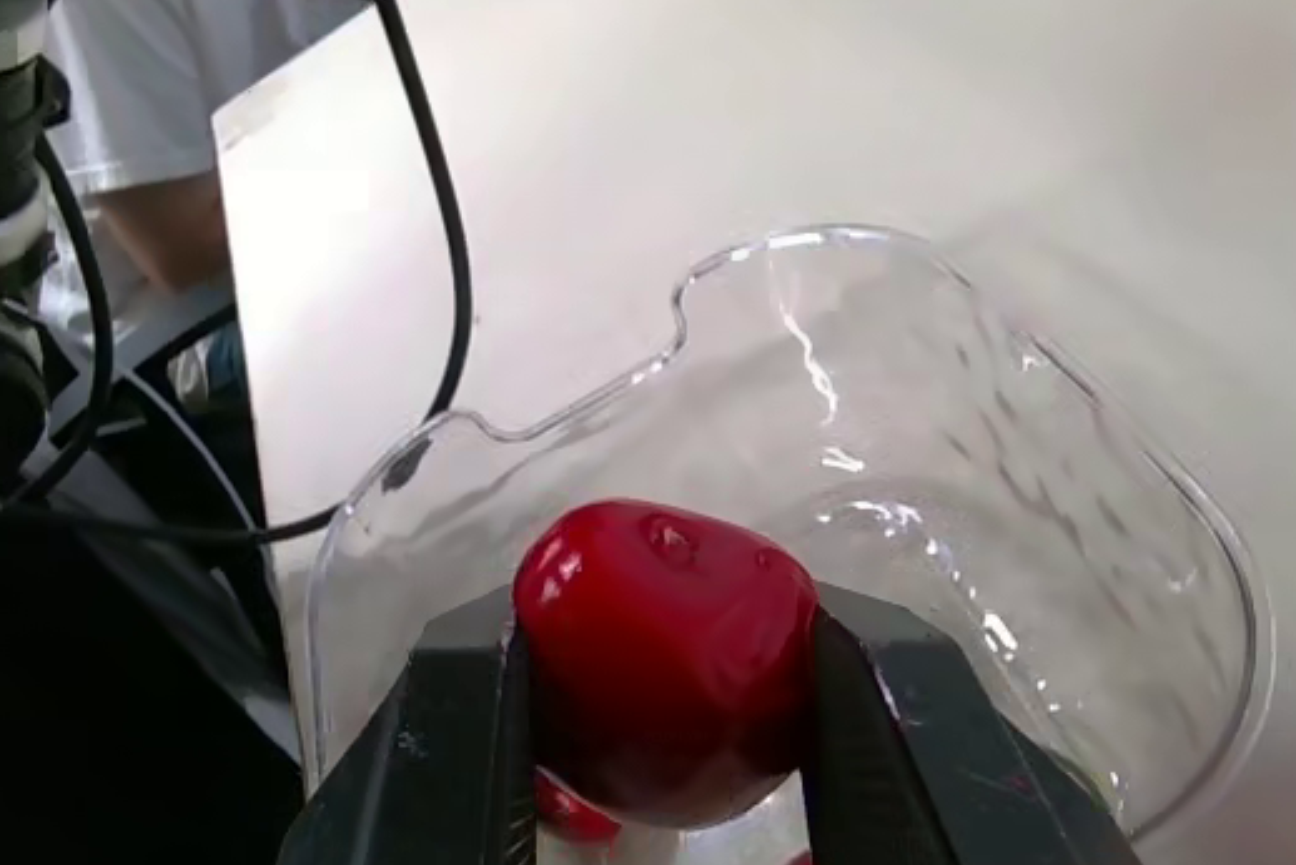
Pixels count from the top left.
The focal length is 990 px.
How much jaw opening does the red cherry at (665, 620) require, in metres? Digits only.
0.024

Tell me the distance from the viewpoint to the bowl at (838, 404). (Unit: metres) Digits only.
0.270

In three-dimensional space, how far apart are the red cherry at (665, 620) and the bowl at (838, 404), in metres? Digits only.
0.205

